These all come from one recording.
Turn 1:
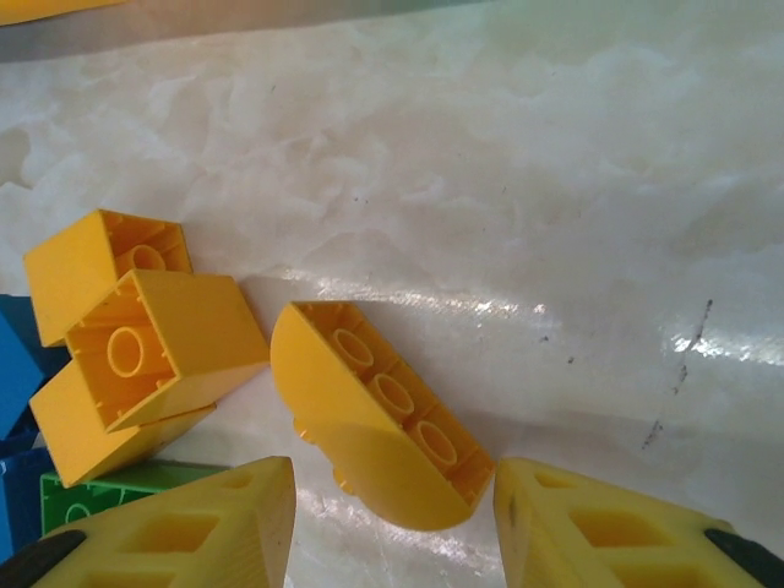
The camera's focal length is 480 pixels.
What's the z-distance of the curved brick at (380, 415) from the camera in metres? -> 0.110
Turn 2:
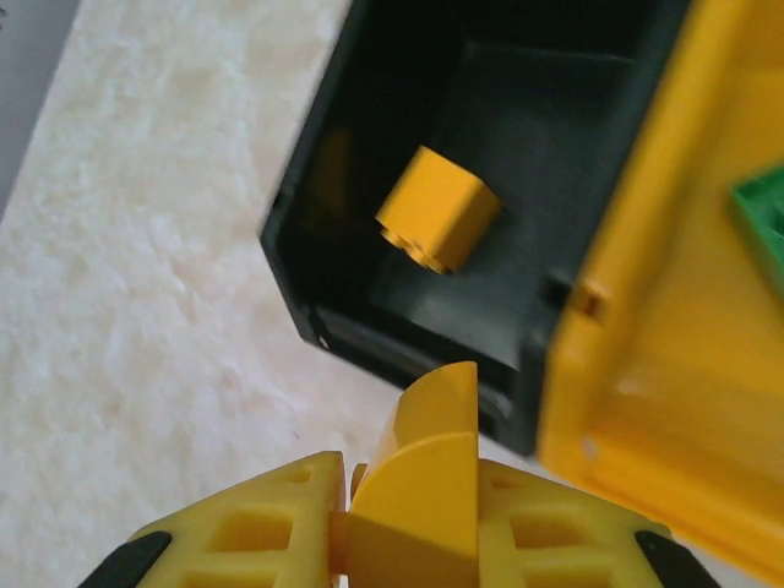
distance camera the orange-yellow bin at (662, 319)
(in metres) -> 0.183
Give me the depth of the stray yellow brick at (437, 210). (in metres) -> 0.203
